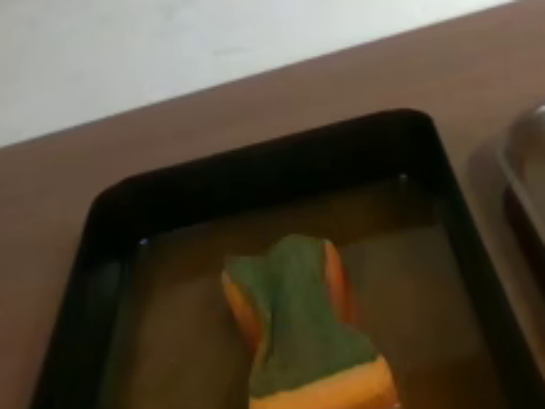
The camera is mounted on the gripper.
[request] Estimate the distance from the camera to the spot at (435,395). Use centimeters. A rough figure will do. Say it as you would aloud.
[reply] thirty-one centimetres
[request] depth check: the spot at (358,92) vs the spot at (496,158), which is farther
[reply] the spot at (358,92)
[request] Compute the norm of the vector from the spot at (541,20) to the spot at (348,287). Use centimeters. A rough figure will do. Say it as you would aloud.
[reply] thirty centimetres
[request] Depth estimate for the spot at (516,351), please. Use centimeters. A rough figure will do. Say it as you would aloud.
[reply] twenty-nine centimetres
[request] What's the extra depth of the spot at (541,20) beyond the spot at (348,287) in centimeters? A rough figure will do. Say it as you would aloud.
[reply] nineteen centimetres
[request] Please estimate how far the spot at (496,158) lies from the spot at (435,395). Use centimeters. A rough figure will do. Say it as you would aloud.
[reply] fifteen centimetres
